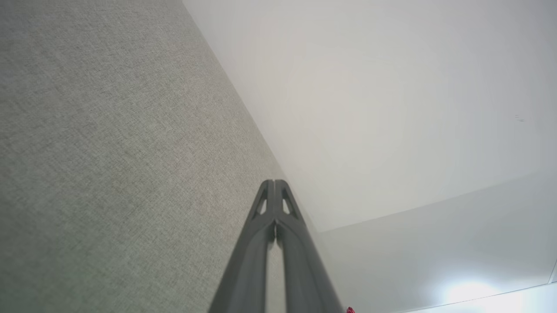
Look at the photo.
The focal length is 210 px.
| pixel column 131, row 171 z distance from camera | 6 inches. |
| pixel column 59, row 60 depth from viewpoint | 6 inches. |
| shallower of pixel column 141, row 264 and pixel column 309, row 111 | Pixel column 141, row 264. |
